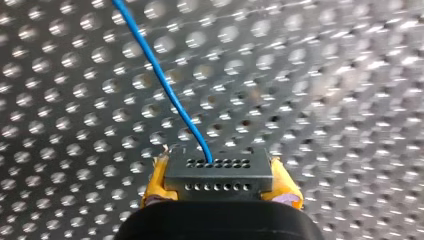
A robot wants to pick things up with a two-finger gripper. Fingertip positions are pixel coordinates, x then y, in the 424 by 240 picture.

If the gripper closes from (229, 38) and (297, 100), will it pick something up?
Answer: No

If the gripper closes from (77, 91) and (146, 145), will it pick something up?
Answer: No

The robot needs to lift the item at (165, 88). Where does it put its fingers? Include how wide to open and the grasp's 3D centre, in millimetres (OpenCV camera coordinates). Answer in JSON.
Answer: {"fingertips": [[135, 57], [203, 121]], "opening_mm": 51, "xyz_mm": [-24, -21, 167]}

